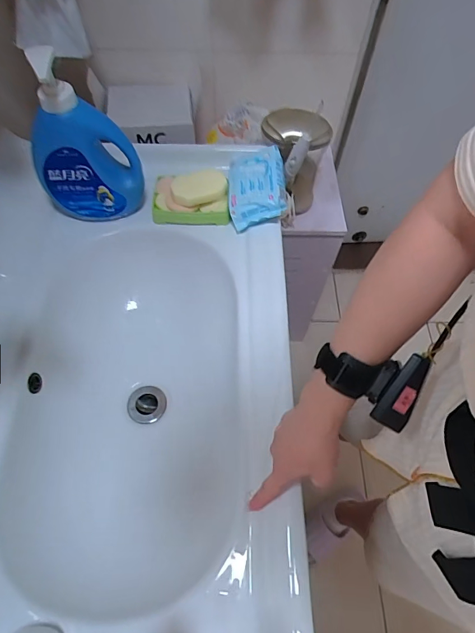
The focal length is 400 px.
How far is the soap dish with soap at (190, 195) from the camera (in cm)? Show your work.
Edge pixels: (153, 197), (227, 197)
Actual size ≈ 12.3 cm
Apparent size = 227 - 153 = 74 px
Distance = focal length * actual size / apparent size = 400 * 12.3 / 74 = 66.5 cm
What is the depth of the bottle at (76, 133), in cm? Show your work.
Edge pixels: (25, 50), (130, 215)
Actual size ≈ 27.5 cm
Apparent size = sqrt((130 - 25)^2 + (215 - 50)^2) = 196 px
Distance = focal length * actual size / apparent size = 400 * 27.5 / 196 = 56.1 cm
